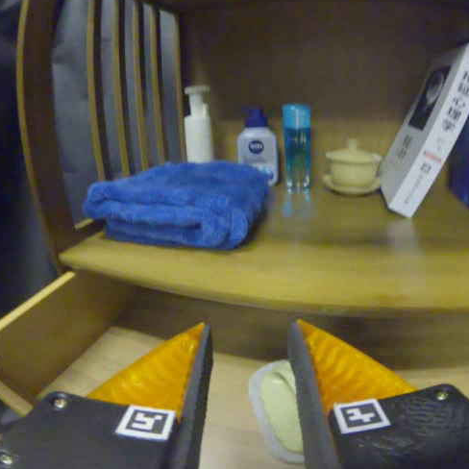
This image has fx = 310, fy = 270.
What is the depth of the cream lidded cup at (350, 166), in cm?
40.9
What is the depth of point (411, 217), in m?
0.333
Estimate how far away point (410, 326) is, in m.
0.297
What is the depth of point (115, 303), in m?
0.343
